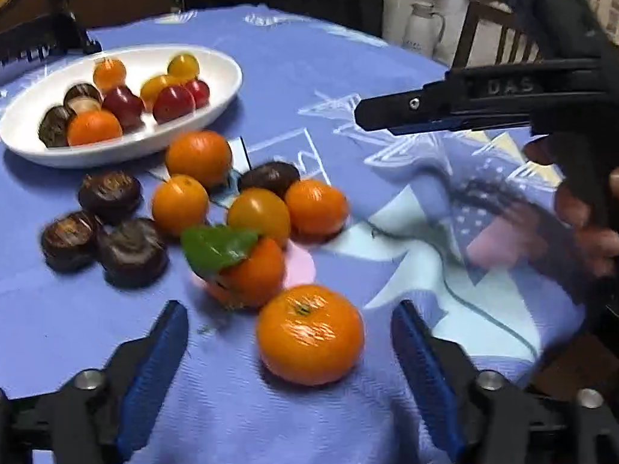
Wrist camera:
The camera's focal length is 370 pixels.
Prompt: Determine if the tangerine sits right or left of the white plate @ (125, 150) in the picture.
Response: right

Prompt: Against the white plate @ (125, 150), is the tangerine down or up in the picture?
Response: down

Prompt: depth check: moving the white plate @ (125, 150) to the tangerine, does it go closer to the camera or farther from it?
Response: closer

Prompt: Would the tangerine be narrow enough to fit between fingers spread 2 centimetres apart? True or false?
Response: false

